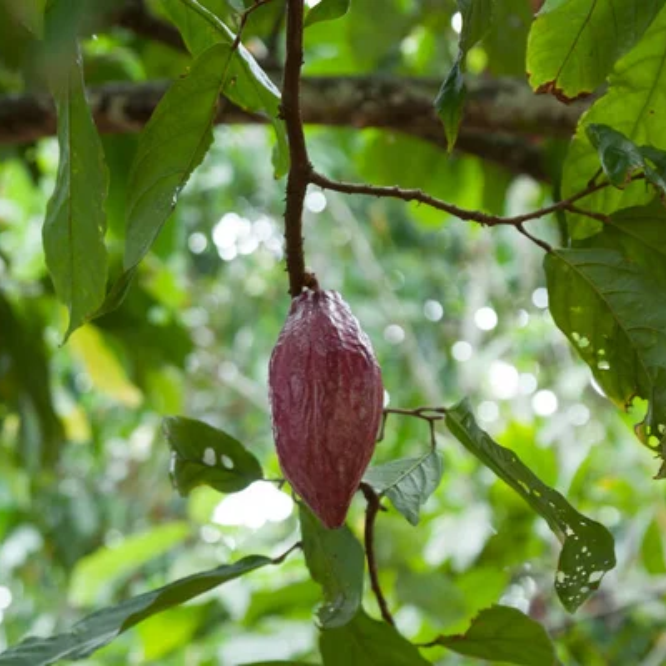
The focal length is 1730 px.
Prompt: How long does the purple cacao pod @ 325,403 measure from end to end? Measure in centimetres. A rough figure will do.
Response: 15

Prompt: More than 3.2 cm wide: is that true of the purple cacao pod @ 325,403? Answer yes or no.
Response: Yes.

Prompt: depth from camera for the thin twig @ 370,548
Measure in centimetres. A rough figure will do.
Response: 125

